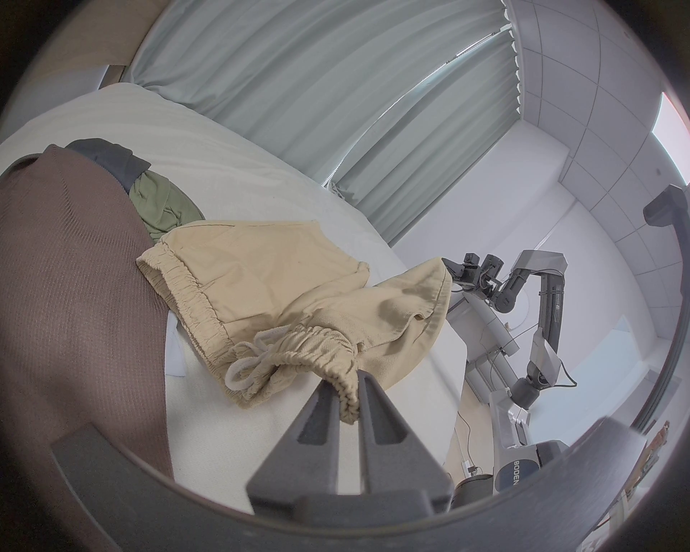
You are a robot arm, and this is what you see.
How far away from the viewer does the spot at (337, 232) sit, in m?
Its depth is about 0.685 meters.

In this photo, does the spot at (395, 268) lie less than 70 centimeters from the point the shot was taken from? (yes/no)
no

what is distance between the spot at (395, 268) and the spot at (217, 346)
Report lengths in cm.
Roughly 95.4 centimeters.

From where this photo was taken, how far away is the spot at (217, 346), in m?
Close to 0.139 meters.

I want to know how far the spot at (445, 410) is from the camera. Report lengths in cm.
The camera is 35.8 centimeters from the spot at (445, 410).

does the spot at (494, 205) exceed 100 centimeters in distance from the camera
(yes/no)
yes

